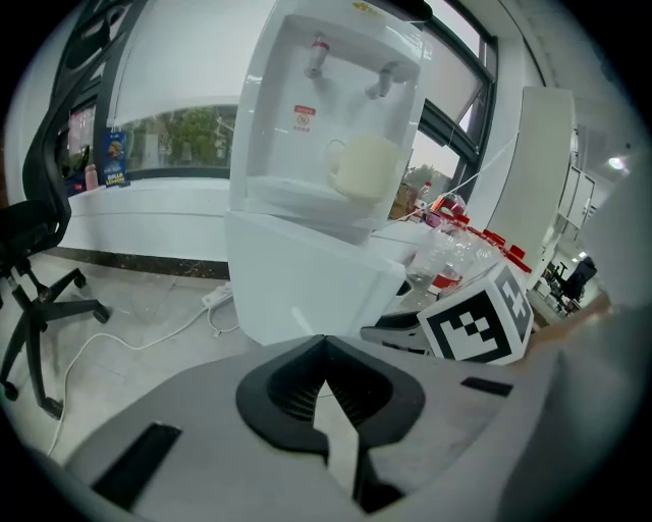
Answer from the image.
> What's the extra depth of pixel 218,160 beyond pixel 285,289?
38 cm.
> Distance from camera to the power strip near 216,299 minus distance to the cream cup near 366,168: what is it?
29 cm.
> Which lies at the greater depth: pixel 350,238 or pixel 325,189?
Pixel 350,238.
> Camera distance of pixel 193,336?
36 cm.
